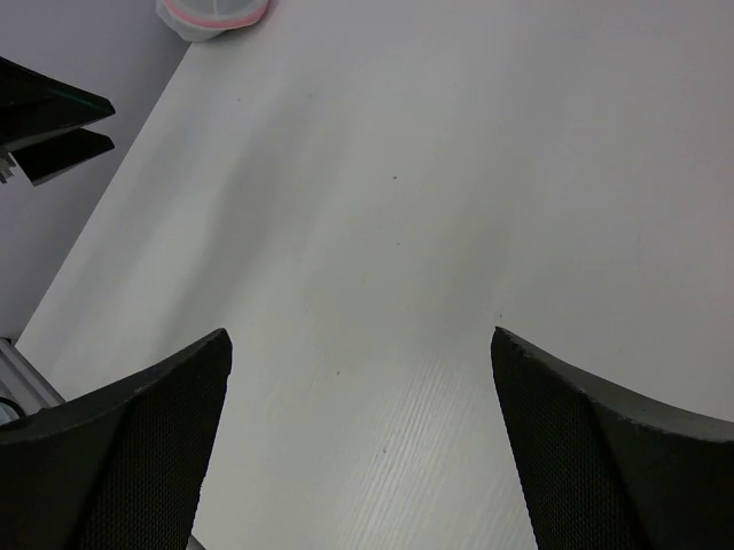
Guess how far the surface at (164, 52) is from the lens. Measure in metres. That's 0.781 m.
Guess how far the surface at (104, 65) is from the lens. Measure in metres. That's 0.713 m.
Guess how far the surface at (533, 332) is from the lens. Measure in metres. That's 0.358 m.
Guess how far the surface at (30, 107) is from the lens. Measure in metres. That's 0.322 m.
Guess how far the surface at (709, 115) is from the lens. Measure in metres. That's 0.352 m.
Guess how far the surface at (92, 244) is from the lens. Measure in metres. That's 0.684 m.
